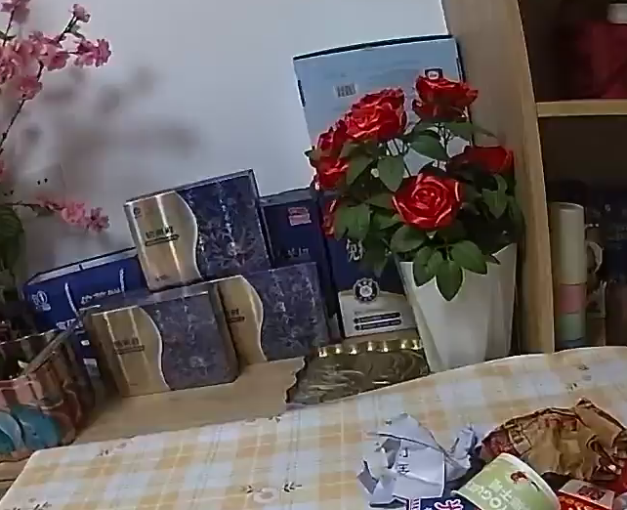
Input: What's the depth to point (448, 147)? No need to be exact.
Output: About 0.85 m
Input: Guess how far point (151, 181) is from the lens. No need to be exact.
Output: About 1.11 m
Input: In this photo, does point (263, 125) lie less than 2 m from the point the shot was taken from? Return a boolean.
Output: True
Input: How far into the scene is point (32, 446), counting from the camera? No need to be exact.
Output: About 0.84 m
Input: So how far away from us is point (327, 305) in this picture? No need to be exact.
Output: About 1.04 m
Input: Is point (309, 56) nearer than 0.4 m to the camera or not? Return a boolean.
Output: False
